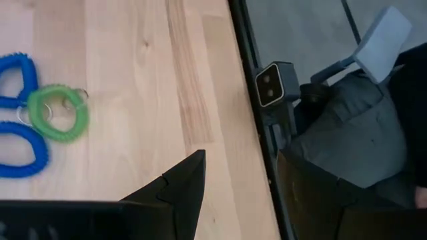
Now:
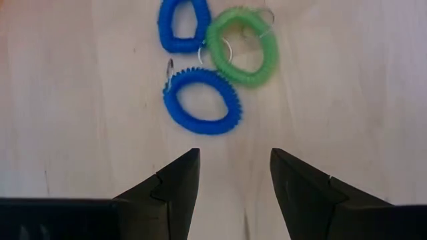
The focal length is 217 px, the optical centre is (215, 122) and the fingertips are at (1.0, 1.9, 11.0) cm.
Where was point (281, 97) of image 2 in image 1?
[85, 152]
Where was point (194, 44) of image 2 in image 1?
[16, 103]
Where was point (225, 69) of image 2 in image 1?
[40, 126]
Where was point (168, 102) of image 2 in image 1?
out of view
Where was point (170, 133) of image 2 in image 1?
out of view
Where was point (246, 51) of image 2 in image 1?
[63, 115]
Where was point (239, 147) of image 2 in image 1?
[40, 189]
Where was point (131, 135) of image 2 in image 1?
out of view
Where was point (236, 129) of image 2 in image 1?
[40, 174]
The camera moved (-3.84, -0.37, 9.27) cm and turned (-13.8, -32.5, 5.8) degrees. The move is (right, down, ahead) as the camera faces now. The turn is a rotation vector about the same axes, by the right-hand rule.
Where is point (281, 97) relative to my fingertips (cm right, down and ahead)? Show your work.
In image 1: (85, 152)
Lens distortion: small
Without the rotation = (85, 152) rotated by (13.8, 32.5, -5.8) degrees = (222, 103)
Shift in x = 222 - 281 = -59 px
Pixels from centre = 222 - 215 = 7 px
Depth = (focal length * move right - pixels from centre * move ahead) / shift = (217 * (-3.84) - 7 * 9.27) / (-59) = (-833.28 - 64.89) / (-59) = -898.17 / (-59) = 15.2 cm
Right of the camera = (x - centre x) * depth / focal length = (281 - 215) * 15.2 / 217 = 4.6 cm
Down from the camera = (y - centre y) * depth / focal length = (97 - 122) * 15.2 / 217 = -1.8 cm
Offset = (right, down, depth) - fingertips = (4.6, -1.8, 15.2) - (1.0, 1.9, 11.0) = (3.6, -3.7, 4.2) cm
Between the fingers? no
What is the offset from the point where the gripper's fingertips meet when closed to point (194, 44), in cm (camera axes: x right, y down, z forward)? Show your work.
In image 1: (16, 103)
Lens distortion: small
Without the rotation = (16, 103) rotated by (13.8, 32.5, -5.8) degrees = (171, 70)
Shift in y = 70 - 44 = 26 px
Pixels from centre = 70 - 122 = -52 px
Depth = (focal length * move down - pixels from centre * move ahead) / shift = (217 * (-0.37) - (-52) * 9.27) / 26 = (-80.29 - (-482.04)) / 26 = 401.75 / 26 = 15.5 cm
Right of the camera = (x - centre x) * depth / focal length = (194 - 215) * 15.5 / 217 = -1.5 cm
Down from the camera = (y - centre y) * depth / focal length = (44 - 122) * 15.5 / 217 = -5.6 cm
Offset = (right, down, depth) - fingertips = (-1.5, -5.6, 15.5) - (1.0, 1.9, 11.0) = (-2.5, -7.5, 4.5) cm
Between the fingers? no
